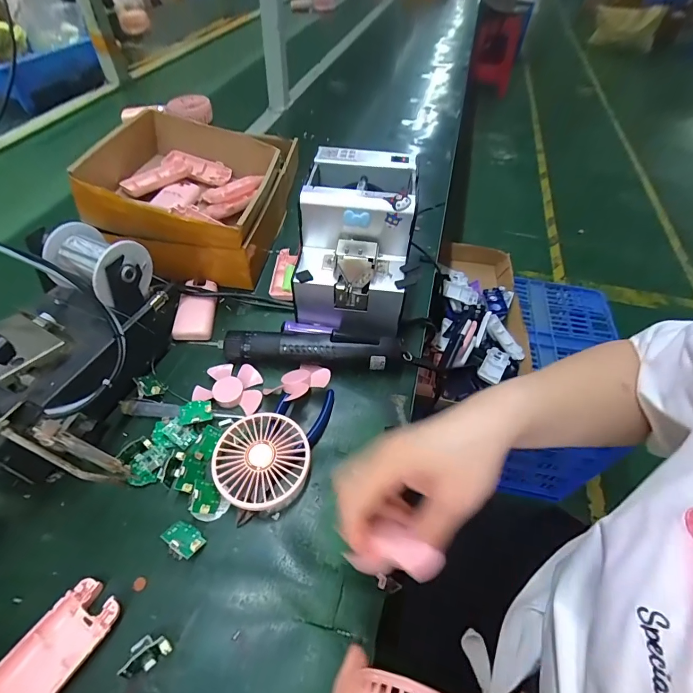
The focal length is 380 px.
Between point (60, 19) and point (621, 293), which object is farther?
point (621, 293)

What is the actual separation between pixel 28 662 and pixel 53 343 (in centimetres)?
23.3

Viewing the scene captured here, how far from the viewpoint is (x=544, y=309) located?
99.1 cm

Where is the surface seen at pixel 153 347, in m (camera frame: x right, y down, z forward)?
(-0.213, 0.001, 0.418)

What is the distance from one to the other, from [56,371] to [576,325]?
1060 mm

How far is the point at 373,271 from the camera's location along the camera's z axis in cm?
41.0

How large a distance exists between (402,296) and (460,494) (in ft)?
0.709

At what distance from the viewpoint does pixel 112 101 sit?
3.015 ft

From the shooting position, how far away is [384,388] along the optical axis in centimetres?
42.1

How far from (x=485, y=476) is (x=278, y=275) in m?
0.371

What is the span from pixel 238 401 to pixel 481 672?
32.7 cm

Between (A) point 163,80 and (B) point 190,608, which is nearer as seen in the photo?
(B) point 190,608

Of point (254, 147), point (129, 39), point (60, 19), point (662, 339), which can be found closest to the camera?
point (662, 339)

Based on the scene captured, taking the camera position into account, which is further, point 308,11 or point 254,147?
point 308,11

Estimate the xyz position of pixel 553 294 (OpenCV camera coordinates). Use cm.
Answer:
(55.9, -14.1, 102.3)

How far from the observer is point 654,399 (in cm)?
30.3

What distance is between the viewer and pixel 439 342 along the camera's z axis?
0.859m

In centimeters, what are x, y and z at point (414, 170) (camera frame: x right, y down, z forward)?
(7.8, -20.1, 43.3)

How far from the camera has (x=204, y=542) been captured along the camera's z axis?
0.310 metres

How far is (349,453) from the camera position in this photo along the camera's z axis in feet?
1.236

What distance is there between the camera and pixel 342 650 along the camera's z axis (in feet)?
0.918

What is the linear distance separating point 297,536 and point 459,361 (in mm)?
560

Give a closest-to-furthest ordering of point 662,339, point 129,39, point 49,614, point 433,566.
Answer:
point 433,566 < point 49,614 < point 662,339 < point 129,39
